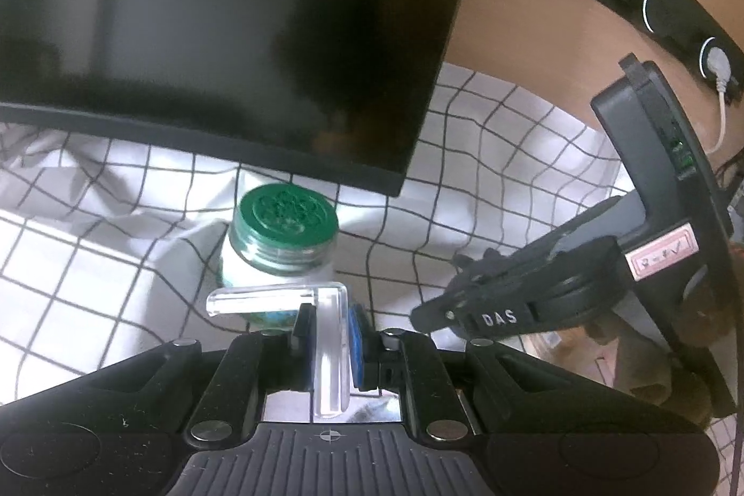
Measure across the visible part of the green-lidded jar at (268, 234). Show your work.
Physical size: about 6.6 cm
Opposite edges: (227, 234), (336, 234)
Size in the image = 336 - 227 = 109 px
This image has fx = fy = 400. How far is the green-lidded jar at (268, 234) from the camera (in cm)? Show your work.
Depth = focal length * physical size / size in the image = 400 * 6.6 / 109 = 24.2 cm
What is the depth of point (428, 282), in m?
0.33
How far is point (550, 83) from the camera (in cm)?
35.5
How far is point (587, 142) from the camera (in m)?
0.35
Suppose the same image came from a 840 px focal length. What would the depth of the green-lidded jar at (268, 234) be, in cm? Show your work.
Depth = focal length * physical size / size in the image = 840 * 6.6 / 109 = 50.9 cm
